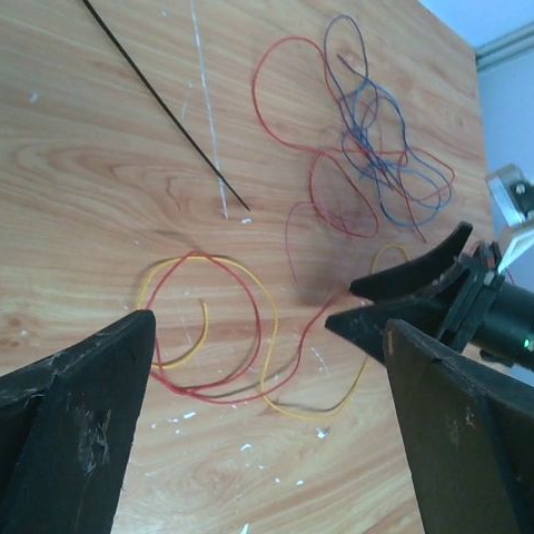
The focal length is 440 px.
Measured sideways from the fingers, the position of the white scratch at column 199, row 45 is 2.3 inches to the left.
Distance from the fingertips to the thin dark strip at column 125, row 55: 9.3 inches.
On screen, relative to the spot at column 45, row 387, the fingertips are higher.
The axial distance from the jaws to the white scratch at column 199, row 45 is 10.5 inches.
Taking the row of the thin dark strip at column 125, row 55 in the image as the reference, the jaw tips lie below it.
